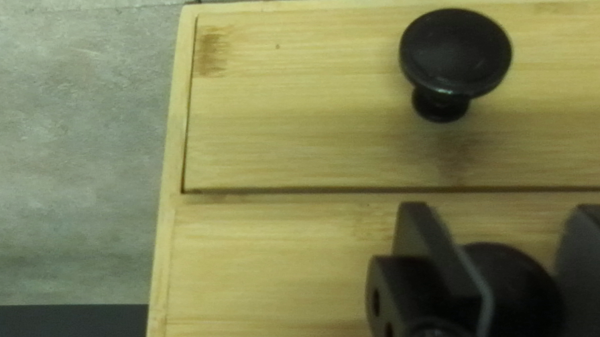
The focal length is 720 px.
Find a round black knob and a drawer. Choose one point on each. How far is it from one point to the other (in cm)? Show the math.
Round black knob: pixel (456, 47), depth ≈ 19.6 cm
Drawer: pixel (594, 120), depth ≈ 20.9 cm
Gap across the image ≈ 4.8 cm
Depth gap = 20.9 - 19.6 = 1.3 cm
Total distance = sqrt(gap across the image^2 + depth gap^2) = sqrt(4.8^2 + 1.3^2) = 5.0 cm
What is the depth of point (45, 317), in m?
0.596
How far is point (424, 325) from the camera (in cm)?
11.8
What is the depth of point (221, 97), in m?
0.227
